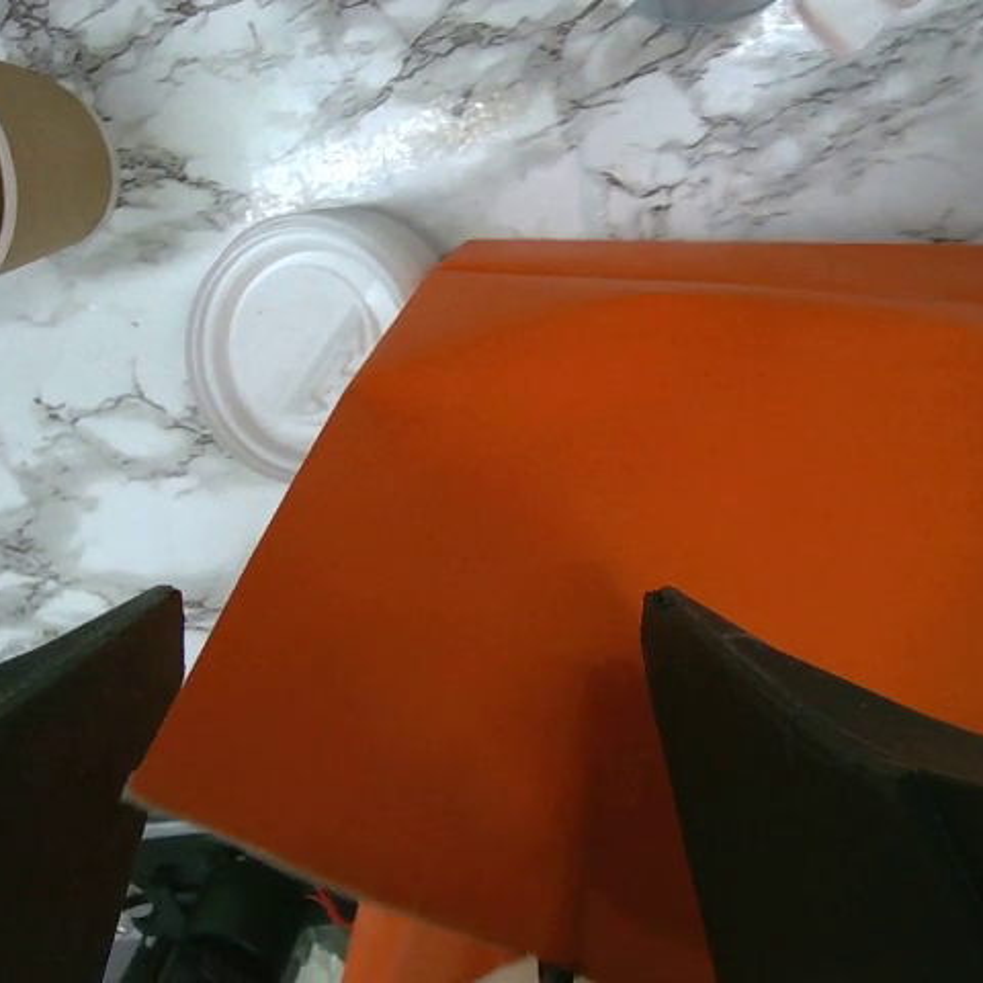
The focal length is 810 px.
[request] What's the left-right separation from the fingertips to the white lid at pixel (304, 295)? Write numbers in words.
[reply] Left by five centimetres
[request] If the gripper moves 10 centimetres in the direction it points, is it still short of the white lid at pixel (304, 295), or not? Return a boolean.
[reply] True
